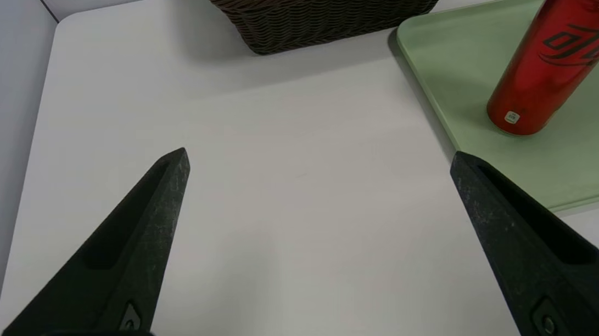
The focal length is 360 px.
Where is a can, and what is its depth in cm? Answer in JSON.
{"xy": [552, 60], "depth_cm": 26.3}
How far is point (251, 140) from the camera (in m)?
0.366
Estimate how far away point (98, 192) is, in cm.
34.9
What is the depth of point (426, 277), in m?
0.284
